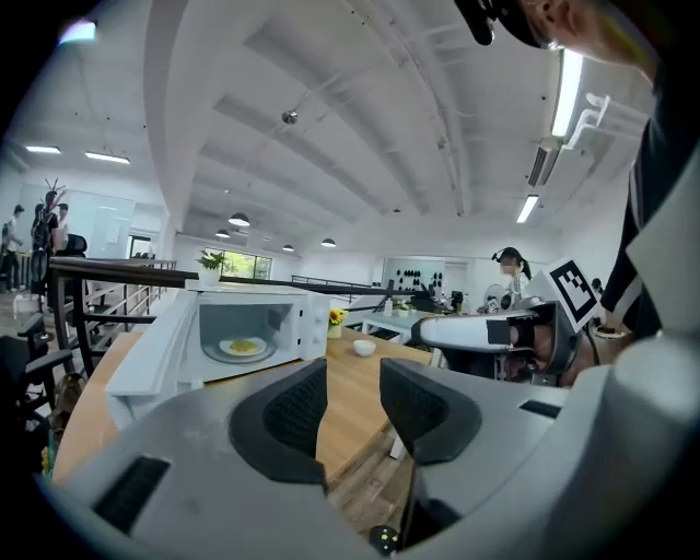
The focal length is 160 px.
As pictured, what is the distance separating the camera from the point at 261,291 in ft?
1.44

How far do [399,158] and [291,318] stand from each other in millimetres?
3672

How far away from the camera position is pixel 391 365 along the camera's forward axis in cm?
9.7

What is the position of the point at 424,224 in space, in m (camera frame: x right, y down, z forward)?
(2.252, -1.696, 4.788)

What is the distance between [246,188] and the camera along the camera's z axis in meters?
3.81

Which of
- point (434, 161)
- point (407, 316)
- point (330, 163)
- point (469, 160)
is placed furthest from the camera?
point (330, 163)

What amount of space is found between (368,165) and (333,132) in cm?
112.3

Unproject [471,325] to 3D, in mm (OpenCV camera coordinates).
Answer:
(98, 38, 116)

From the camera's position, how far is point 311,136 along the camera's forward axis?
99.95 inches

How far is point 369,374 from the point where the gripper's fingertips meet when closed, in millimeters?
502

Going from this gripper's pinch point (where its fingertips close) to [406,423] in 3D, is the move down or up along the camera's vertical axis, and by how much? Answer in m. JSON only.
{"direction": "down", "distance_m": 0.033}

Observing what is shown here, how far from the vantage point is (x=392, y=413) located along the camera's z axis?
93mm

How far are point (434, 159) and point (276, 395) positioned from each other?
149.43 inches

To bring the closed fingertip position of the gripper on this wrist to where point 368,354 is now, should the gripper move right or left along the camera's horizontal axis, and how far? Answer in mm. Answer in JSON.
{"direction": "right", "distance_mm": 57}

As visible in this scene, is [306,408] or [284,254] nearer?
[306,408]

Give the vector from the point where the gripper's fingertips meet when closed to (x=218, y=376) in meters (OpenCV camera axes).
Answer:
(-0.362, 0.205, 0.215)

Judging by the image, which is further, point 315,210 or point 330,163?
point 315,210

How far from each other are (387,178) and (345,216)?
244.4 cm

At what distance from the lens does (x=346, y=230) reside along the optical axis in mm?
6307

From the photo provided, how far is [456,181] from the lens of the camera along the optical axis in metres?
2.73

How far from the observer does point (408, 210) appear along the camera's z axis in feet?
16.52

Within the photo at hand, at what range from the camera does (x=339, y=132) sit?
239.1 centimetres

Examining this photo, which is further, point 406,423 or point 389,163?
point 389,163

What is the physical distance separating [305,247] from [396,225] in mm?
3566

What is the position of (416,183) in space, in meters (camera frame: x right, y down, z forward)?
(1.561, -2.366, 3.596)

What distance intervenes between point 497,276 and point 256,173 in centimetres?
662.4

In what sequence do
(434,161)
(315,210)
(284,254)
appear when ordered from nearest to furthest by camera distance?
(434,161) < (315,210) < (284,254)
